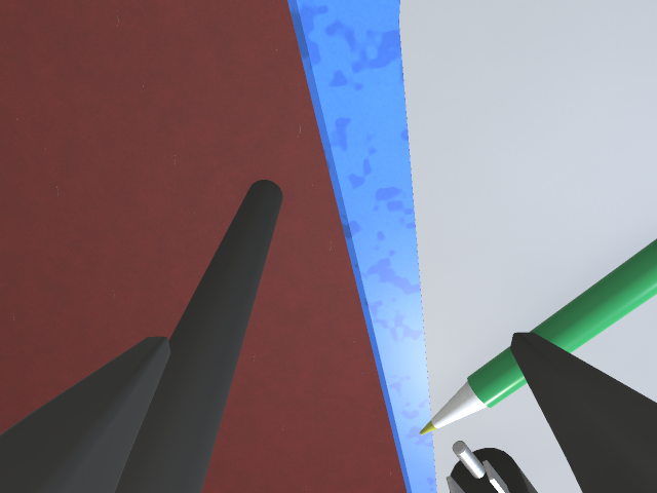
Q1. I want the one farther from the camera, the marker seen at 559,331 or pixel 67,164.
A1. Pixel 67,164.

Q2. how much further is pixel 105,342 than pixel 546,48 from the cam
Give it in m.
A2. 1.188 m.

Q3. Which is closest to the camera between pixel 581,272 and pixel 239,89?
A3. Pixel 581,272.

